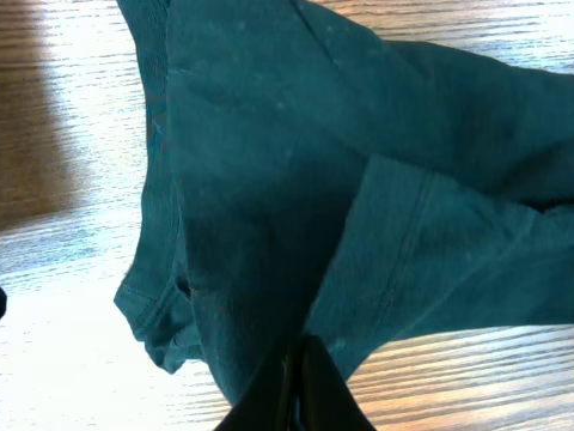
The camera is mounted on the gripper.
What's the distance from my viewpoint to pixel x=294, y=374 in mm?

78

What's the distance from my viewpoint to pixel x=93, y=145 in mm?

178

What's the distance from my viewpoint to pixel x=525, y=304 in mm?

231

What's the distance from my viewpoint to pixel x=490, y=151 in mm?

194

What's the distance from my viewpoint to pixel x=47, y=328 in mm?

208

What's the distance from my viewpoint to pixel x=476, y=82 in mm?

182

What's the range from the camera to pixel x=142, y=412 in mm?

236

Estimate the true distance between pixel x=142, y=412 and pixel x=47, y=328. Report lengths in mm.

76

